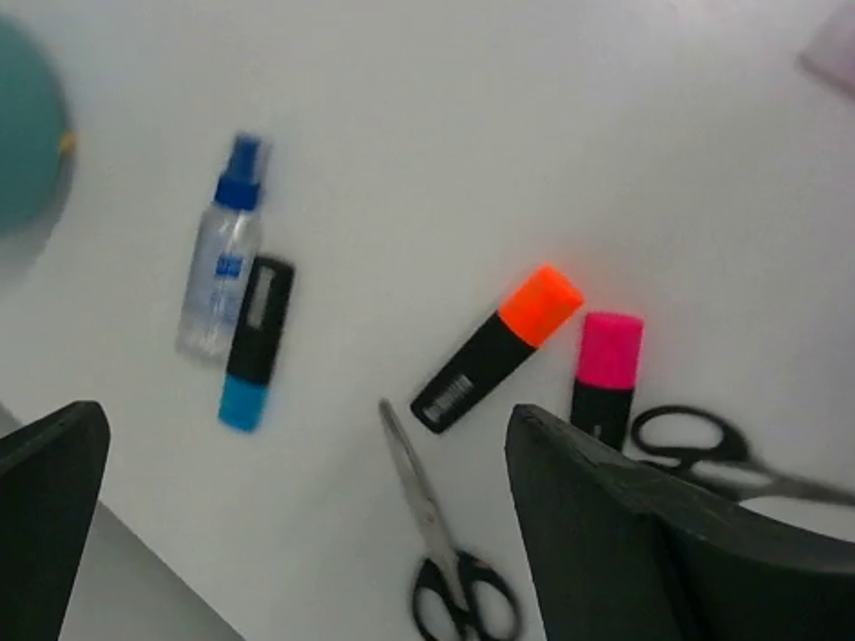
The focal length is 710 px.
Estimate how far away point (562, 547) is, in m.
0.116
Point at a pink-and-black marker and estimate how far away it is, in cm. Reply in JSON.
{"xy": [602, 372], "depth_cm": 32.6}
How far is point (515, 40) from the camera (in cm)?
31.8
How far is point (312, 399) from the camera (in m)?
0.409
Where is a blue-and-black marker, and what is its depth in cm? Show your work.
Pixel: (258, 341)
Endpoints: (235, 428), (276, 259)
Apparent size = √((276 - 235)² + (428 - 259)²) = 174 px
Physical size ≈ 10.3 cm
Depth = focal length × physical size / apparent size = 710 × 10.3 / 174 = 42.0 cm
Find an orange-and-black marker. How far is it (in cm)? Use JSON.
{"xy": [495, 350], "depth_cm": 34.5}
